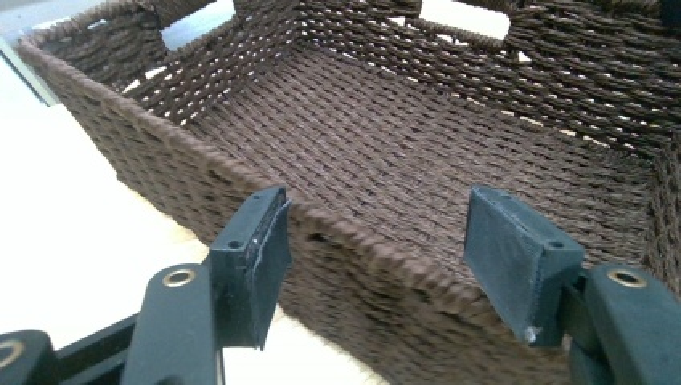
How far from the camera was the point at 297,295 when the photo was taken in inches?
7.45

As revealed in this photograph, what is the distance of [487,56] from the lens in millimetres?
308

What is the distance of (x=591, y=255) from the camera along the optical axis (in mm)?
229

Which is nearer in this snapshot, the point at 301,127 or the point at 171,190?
the point at 171,190

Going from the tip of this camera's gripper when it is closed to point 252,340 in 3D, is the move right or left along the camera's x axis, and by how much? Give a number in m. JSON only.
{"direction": "left", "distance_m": 0.028}

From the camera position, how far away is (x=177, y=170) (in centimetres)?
18.8

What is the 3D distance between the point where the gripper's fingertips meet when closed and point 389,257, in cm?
1.9

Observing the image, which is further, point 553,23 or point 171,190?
point 553,23

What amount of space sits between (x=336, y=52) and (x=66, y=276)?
32.2cm

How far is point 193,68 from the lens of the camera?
1.034ft

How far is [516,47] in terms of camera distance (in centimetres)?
29.4

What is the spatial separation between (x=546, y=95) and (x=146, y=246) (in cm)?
34.2

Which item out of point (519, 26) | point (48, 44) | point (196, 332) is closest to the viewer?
point (196, 332)

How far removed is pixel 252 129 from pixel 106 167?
0.423ft

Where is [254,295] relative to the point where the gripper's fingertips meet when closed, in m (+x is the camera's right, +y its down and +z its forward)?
(-0.028, 0.015, -0.039)

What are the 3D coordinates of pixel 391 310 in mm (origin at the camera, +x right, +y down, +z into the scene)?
(21, 49, 143)

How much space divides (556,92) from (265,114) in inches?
10.07

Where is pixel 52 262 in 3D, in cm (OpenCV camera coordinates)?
(-20.3, 4.9, 24.3)

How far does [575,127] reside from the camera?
29.3cm

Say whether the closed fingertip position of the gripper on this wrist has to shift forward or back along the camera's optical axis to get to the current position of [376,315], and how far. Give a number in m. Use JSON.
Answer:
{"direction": "forward", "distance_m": 0.040}

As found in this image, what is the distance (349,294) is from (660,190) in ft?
0.785

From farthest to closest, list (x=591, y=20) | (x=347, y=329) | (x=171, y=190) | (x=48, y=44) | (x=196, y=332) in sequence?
(x=591, y=20)
(x=48, y=44)
(x=171, y=190)
(x=347, y=329)
(x=196, y=332)

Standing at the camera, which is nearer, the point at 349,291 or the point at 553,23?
the point at 349,291

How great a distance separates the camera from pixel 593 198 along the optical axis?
256 millimetres

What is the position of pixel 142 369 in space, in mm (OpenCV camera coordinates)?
(-27, 24, 48)

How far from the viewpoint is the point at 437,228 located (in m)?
0.244

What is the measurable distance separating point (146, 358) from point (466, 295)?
0.246ft
